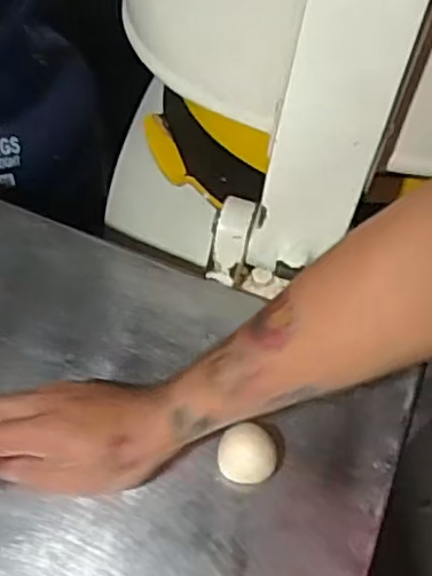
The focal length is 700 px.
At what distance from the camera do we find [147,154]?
752mm

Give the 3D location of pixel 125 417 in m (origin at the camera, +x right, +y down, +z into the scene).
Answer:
(-0.063, 0.089, 0.483)

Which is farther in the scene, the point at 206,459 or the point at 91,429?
the point at 206,459

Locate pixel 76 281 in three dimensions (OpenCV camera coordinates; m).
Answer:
(-0.123, -0.006, 0.610)

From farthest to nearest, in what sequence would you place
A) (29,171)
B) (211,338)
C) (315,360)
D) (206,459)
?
(29,171)
(211,338)
(206,459)
(315,360)

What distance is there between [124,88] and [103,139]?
3.81 inches

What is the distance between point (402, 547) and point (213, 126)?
37.56 inches

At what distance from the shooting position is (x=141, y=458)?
483 millimetres

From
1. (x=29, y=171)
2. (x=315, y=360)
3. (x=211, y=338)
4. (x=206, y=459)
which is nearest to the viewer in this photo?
(x=315, y=360)

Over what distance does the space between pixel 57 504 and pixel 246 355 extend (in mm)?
189

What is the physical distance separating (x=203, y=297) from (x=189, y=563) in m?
0.219

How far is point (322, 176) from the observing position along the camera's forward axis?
535 mm

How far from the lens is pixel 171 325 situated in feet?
1.966

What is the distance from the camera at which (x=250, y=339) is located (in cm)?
45.0

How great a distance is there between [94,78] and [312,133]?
0.587 metres

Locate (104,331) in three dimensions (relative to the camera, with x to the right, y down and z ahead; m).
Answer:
(-0.094, 0.037, 0.589)

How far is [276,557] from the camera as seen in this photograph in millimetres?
511

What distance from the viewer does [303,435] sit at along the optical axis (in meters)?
0.557

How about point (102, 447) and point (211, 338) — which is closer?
point (102, 447)

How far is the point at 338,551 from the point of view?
0.516 meters

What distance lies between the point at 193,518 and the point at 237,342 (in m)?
0.150

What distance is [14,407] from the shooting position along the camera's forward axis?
49.4 cm

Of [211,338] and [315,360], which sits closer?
[315,360]
